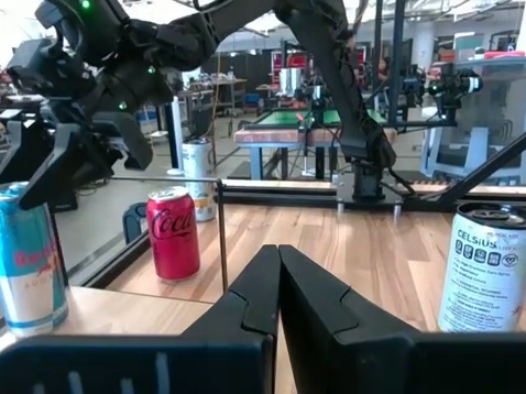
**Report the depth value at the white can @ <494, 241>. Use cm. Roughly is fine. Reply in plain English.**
The distance between the lens and the white can @ <494, 241> is 26 centimetres.

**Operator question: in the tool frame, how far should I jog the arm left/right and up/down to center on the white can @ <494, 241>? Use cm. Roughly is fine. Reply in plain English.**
The sideways and vertical offset from the gripper's axis to the white can @ <494, 241> is 17 centimetres right and 6 centimetres down.

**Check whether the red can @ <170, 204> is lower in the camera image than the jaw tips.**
No.

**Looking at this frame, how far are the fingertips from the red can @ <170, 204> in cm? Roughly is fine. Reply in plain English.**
The red can @ <170, 204> lies roughly 37 centimetres from the fingertips.

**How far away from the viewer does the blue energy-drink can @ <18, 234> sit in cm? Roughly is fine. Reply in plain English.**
From where the picture was taken, the blue energy-drink can @ <18, 234> is about 29 centimetres away.

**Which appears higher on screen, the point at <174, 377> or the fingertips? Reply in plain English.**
In the photo, the fingertips appear higher than the point at <174, 377>.

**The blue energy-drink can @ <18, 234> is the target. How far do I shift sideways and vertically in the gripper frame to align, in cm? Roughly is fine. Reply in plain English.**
In the gripper's own frame, pointing the fingers straight at the blue energy-drink can @ <18, 234> calls for a shift of 20 centimetres left and 7 centimetres down.

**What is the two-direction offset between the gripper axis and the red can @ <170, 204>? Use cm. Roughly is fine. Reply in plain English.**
In the gripper's frame, pointing the fingers straight at the red can @ <170, 204> calls for a shift of 11 centimetres left and 11 centimetres down.

